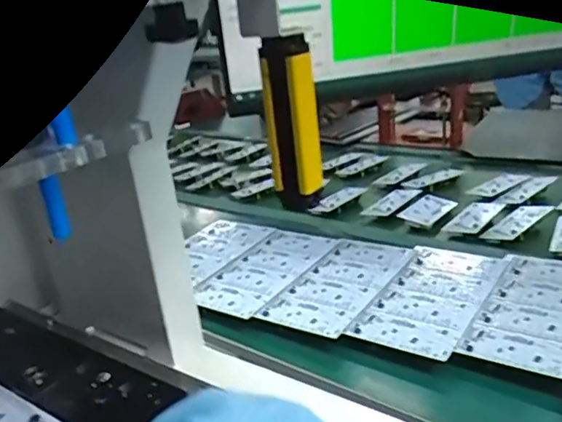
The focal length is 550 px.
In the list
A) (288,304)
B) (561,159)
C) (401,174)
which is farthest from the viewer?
(561,159)

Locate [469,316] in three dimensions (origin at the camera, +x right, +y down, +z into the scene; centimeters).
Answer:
(20.3, 11.4, 59.0)

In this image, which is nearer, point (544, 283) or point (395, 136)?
point (544, 283)

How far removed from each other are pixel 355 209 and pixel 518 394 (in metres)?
0.413

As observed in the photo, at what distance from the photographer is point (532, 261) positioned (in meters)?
0.680

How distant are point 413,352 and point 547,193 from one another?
0.652 metres

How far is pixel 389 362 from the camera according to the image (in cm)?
56.1

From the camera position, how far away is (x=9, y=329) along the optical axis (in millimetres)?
469

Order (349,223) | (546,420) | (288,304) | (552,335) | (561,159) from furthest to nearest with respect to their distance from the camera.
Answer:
(561,159), (349,223), (288,304), (552,335), (546,420)

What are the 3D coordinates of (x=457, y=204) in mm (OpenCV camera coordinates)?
(271, -11, 845)

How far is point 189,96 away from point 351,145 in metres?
0.442

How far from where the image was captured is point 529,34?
385 mm

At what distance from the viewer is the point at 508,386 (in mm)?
523

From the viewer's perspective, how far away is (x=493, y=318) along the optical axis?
591 mm

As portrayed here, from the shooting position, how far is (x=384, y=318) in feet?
1.987

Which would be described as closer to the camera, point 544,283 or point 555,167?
point 544,283

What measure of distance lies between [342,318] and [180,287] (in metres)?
0.183

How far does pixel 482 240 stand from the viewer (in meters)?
0.764

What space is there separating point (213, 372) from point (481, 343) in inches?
10.72

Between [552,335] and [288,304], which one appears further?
[288,304]

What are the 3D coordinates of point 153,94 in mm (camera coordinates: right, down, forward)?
(-102, -93, 440)

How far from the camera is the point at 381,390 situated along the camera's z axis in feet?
1.771

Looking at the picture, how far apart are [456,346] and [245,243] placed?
1.117 feet
